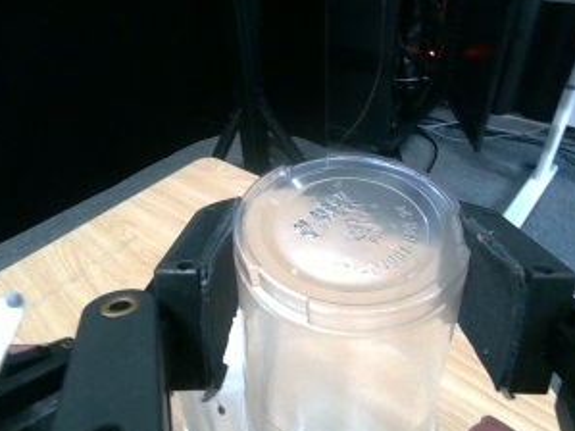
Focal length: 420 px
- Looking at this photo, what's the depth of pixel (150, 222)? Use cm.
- Around 54.6cm
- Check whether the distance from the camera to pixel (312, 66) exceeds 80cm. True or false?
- True
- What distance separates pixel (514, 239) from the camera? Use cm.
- Around 8.0cm
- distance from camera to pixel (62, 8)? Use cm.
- Around 119.5cm
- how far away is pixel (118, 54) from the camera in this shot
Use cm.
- Around 137.1cm
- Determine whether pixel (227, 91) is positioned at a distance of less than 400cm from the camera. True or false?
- True
